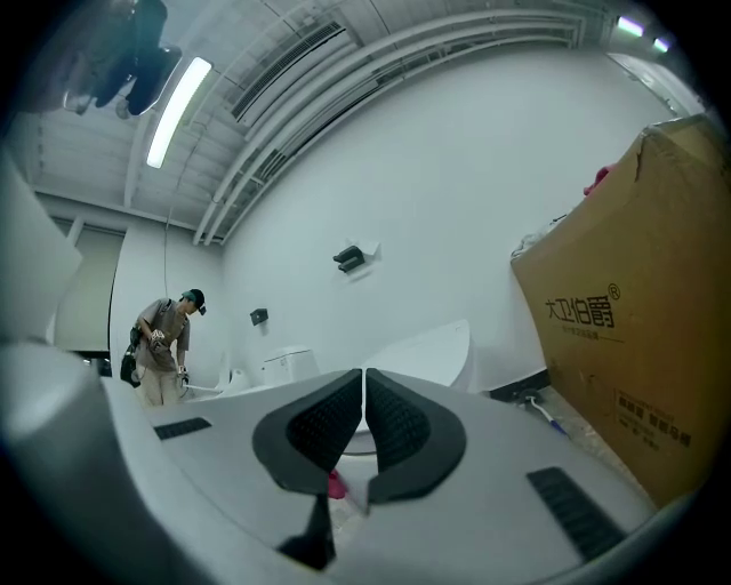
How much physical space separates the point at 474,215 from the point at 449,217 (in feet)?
0.438

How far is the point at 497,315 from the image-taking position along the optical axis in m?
0.706

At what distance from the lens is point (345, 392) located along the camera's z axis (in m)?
0.089

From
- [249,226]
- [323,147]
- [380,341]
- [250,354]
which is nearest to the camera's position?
[380,341]

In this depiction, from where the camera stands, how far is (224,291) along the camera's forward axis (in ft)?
7.090

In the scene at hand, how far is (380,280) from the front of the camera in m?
1.009

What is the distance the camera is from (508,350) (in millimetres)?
662

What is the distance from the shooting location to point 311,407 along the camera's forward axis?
6.5 centimetres

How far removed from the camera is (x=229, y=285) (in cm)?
208.2

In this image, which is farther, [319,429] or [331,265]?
[331,265]

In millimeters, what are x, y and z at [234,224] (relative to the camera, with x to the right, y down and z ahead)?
(-1881, -904, 2052)

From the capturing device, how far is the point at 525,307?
641 millimetres

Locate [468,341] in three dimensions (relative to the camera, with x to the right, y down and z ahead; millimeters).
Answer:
(252, 132, 380)

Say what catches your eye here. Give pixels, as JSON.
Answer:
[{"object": "person", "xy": [159, 342]}, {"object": "toilet", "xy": [440, 354]}]

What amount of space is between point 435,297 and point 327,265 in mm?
756

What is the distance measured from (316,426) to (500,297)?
36.26 inches

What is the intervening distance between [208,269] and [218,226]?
0.669 meters

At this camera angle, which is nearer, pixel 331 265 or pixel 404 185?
pixel 404 185
